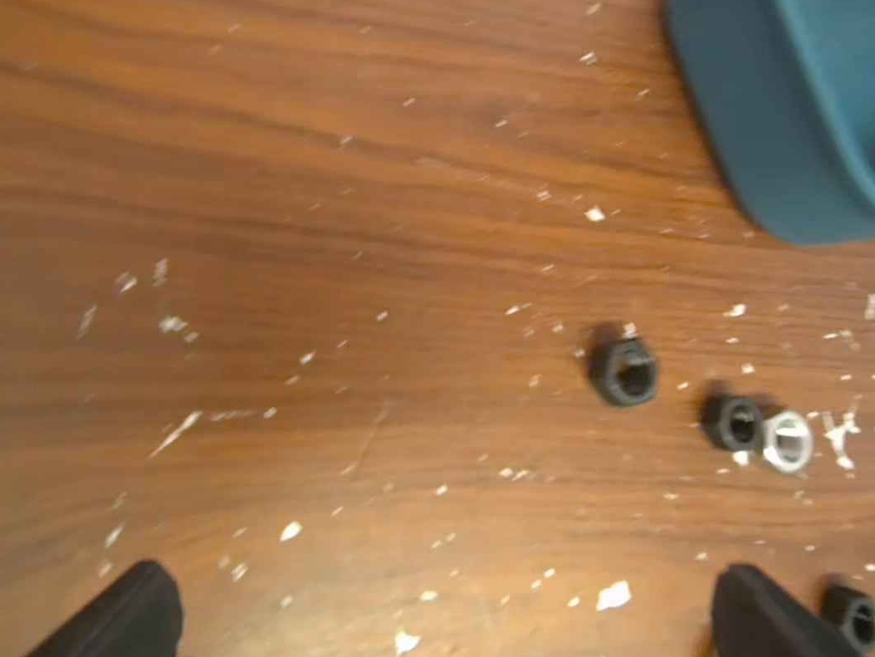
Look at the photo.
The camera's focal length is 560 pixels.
The gripper's remaining advance to be level with the black nut at (x=622, y=361) is 123 millimeters.
The TCP must translate sideways to align with the black nut at (x=622, y=361), by 75 millimeters to the right.
